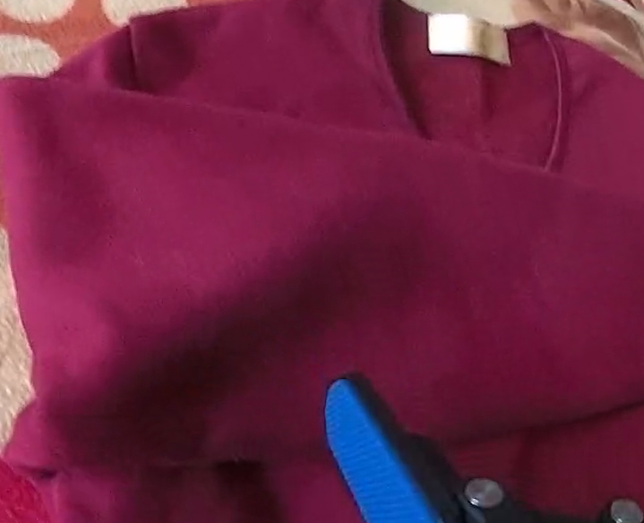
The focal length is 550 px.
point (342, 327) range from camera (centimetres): 16.8
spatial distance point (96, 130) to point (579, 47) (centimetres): 26.0
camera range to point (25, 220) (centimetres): 15.2
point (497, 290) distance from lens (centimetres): 19.4
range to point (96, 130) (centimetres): 17.2
